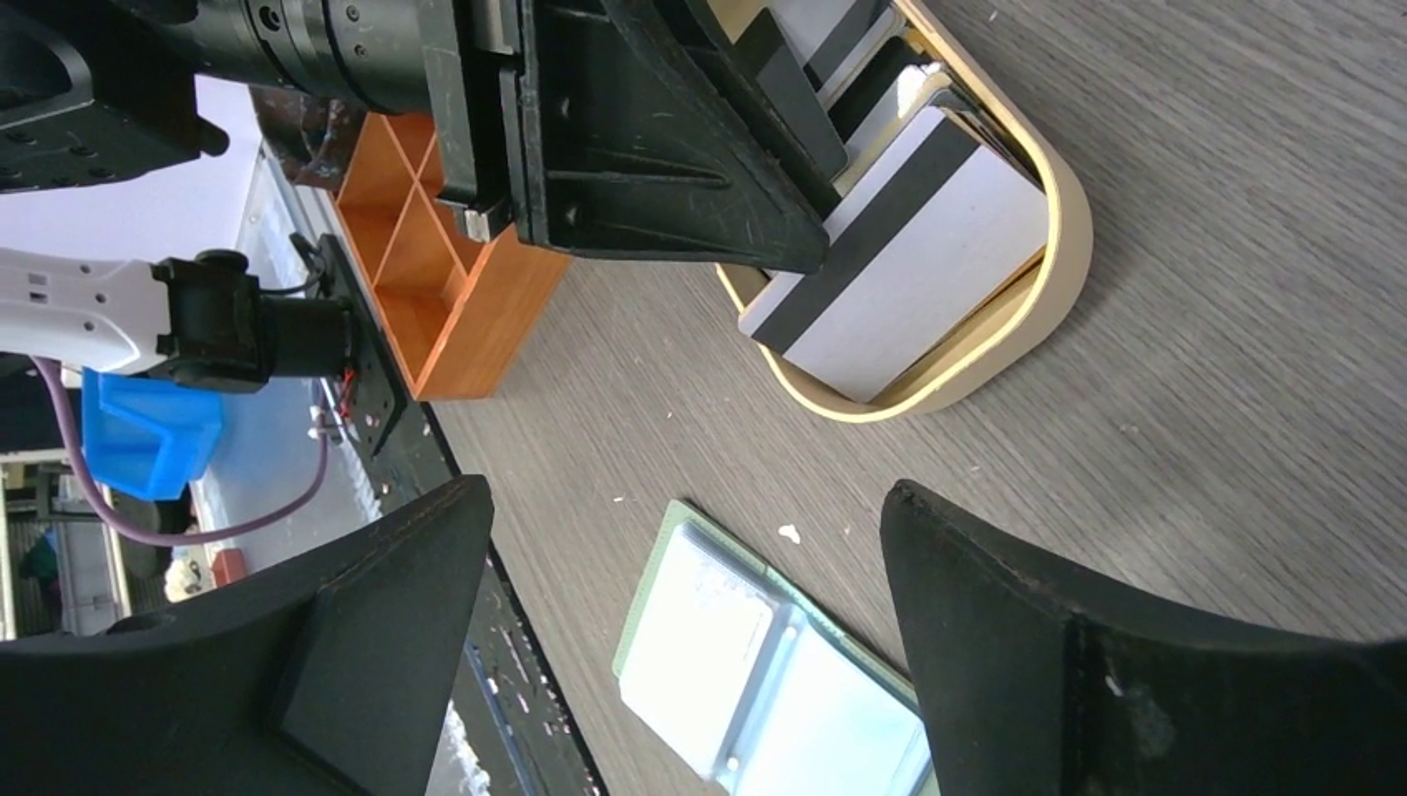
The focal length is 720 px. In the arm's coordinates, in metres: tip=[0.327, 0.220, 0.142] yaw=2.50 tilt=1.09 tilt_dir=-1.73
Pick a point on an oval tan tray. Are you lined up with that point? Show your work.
Oval tan tray: pixel (1022, 314)
Where the gripper would land if it went straight down: (939, 467)
Offset right in the picture ≈ 0.039 m
Offset up in the picture ≈ 0.044 m
Picture right, in the arm's axes = (cos(yaw), sin(yaw)) = (cos(2.50), sin(2.50)) = (-0.801, 0.598)
Picture up, in the arm's axes = (-sin(yaw), cos(yaw)) = (-0.598, -0.801)
Move = offset right × picture right + offset up × picture up = 0.039 × (-0.801, 0.598) + 0.044 × (-0.598, -0.801) = (-0.058, -0.012) m
Goal = tip + move = (0.327, 0.220) + (-0.058, -0.012) = (0.269, 0.208) m
Distance to move = √((-0.058)² + (-0.012)²) = 0.059 m
Lined up (within 0.02 m)? 0.059 ≥ 0.02, so no
